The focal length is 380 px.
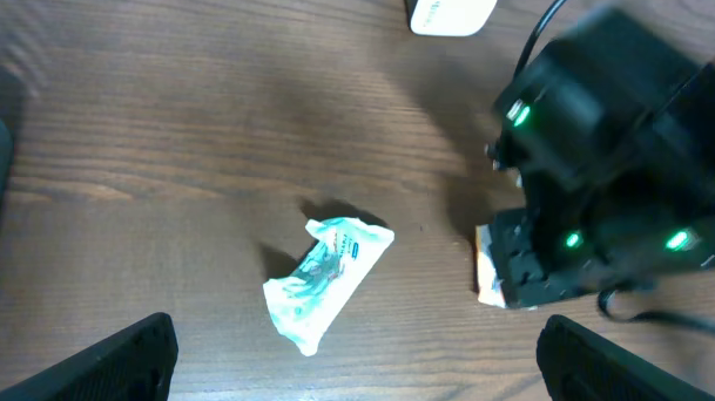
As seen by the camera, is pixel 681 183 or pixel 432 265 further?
pixel 432 265

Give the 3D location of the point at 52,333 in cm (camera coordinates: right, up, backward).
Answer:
(-23.0, -10.0, -28.3)

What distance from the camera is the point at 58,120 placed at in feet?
1.06

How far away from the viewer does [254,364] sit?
308mm

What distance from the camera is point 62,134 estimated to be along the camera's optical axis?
1.055ft

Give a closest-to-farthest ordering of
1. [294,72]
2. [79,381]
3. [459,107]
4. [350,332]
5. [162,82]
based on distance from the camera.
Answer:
[79,381], [350,332], [162,82], [294,72], [459,107]

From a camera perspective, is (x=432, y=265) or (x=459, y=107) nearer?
(x=432, y=265)

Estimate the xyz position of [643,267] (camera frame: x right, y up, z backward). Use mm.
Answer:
(141, -33, -187)

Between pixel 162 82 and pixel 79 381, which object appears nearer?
pixel 79 381

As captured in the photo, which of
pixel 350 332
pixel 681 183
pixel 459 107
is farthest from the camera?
pixel 459 107

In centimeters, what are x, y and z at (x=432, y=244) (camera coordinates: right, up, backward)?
(7.3, -4.2, -36.9)

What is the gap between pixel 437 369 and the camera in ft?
1.11

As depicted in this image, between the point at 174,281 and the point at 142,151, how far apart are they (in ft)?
0.39

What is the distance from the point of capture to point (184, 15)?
1.234 feet

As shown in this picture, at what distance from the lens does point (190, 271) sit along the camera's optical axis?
0.32 meters

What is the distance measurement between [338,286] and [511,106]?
18.2 centimetres

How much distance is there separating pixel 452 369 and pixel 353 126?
0.25 meters

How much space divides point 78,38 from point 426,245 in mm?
378

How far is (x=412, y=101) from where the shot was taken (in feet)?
1.34

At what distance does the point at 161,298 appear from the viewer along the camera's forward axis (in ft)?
1.00

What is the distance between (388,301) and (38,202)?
0.30 m

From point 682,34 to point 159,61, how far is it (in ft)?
2.23

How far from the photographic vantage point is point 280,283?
0.959 feet
